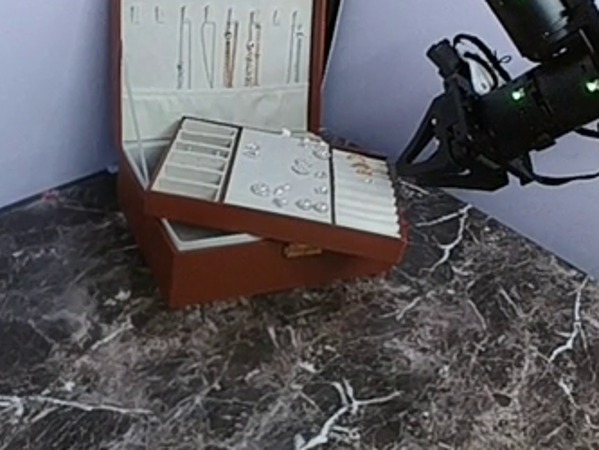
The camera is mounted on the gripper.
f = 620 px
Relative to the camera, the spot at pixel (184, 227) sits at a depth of 0.50 m.
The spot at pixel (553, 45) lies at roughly 0.41 m from the camera.
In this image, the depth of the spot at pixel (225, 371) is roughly 0.45 m.
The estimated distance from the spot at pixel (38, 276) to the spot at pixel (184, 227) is 0.13 m.
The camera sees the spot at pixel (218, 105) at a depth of 0.64 m.
